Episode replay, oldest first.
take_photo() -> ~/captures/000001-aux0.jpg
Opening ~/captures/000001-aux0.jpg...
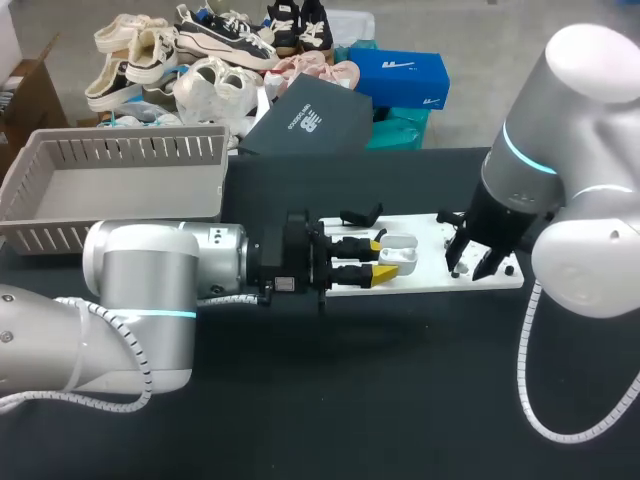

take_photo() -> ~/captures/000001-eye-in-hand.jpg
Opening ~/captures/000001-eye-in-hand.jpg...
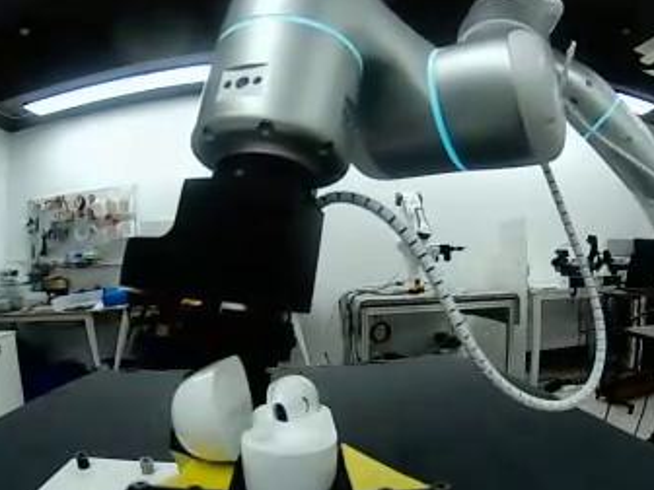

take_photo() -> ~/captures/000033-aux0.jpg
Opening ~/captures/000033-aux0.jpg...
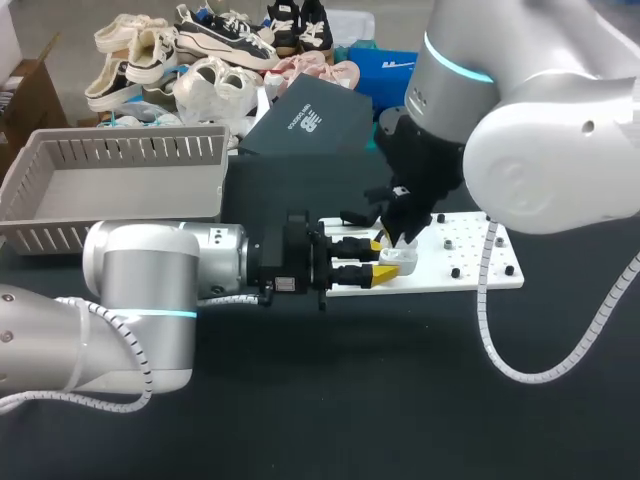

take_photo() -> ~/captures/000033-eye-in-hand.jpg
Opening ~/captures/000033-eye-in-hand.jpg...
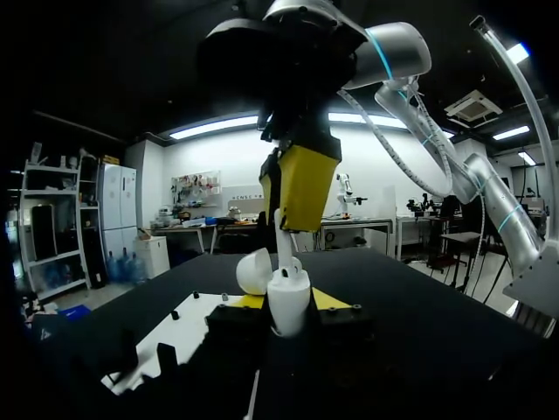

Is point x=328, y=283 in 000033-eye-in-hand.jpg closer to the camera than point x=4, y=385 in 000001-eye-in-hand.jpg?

yep

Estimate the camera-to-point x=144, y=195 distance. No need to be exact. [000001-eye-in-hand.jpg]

311cm

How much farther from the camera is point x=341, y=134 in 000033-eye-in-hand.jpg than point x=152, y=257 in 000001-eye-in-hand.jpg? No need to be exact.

285cm

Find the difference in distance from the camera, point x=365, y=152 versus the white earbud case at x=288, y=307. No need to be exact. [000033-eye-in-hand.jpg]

294cm

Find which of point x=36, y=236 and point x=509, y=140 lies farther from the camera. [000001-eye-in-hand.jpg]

point x=36, y=236

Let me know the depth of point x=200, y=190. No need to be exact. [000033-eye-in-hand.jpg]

313cm

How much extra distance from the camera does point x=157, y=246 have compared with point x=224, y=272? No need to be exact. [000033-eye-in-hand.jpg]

168cm

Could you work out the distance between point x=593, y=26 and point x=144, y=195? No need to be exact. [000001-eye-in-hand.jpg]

444cm

